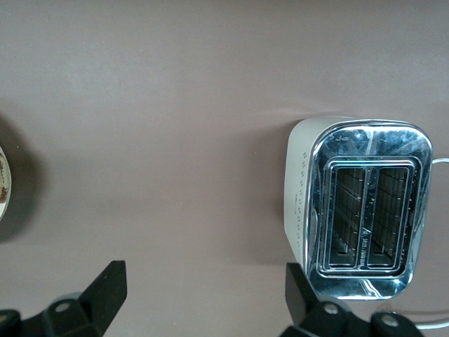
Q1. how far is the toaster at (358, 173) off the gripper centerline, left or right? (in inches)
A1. Best guess: 7.2 inches right.

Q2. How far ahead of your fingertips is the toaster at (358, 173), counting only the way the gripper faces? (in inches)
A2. 7.5 inches from the fingertips.

